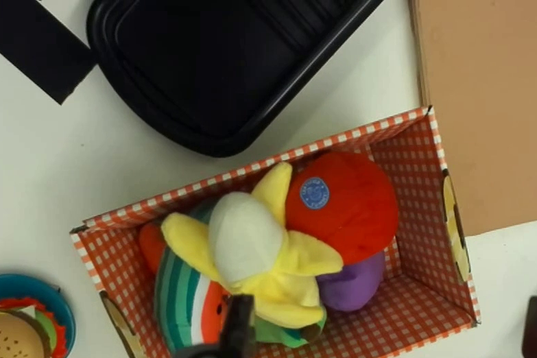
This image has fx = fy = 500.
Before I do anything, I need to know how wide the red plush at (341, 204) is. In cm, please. 7.8 centimeters.
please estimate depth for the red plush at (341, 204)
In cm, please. 32.9 centimeters.
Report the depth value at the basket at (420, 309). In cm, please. 42.5 centimeters.
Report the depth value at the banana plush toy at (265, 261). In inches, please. 12.5 inches.
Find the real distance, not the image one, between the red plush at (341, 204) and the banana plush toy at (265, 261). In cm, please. 6.3 centimeters.
